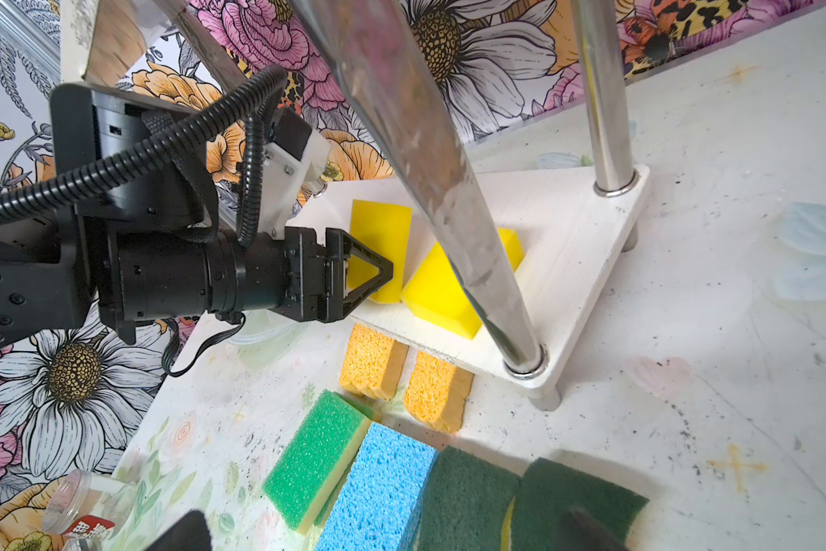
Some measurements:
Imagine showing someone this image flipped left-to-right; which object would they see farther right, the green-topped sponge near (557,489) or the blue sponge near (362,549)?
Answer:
The blue sponge.
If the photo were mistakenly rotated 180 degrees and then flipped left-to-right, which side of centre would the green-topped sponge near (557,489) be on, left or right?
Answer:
Right.
